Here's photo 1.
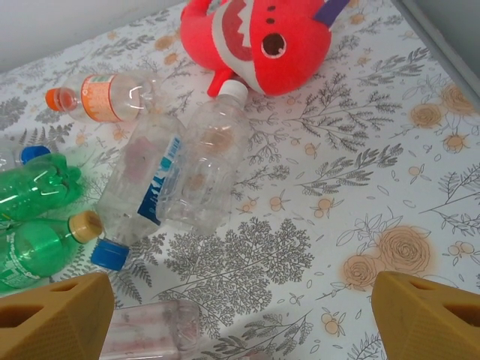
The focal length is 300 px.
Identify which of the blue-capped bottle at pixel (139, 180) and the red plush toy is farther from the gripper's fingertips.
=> the red plush toy
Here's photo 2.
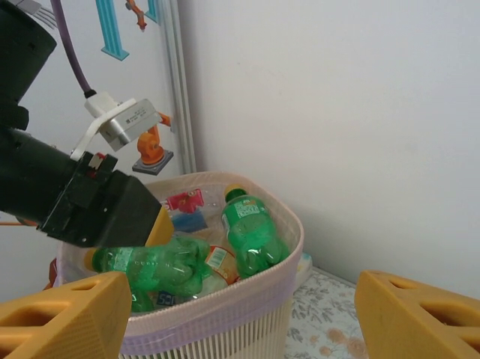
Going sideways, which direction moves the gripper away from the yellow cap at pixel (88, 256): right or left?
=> right
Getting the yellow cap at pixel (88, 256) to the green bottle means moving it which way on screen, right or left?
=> right
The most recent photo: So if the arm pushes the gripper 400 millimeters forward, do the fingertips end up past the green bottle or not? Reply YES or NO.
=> YES
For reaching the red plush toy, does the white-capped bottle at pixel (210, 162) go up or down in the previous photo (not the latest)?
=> up
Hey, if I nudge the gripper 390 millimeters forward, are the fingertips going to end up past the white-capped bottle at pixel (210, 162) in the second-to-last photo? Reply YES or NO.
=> YES
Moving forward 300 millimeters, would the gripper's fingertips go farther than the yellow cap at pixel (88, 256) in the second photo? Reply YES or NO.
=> YES
